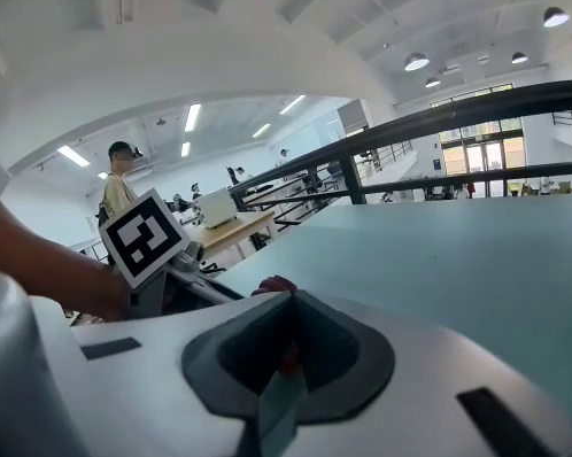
How far is point (317, 254) from where the picture was taken, in m?

0.43

Depth estimate for point (376, 242), please. I need it in m.

0.37

Let me check the distance from point (205, 128) to point (373, 155). I need it in m.

5.12

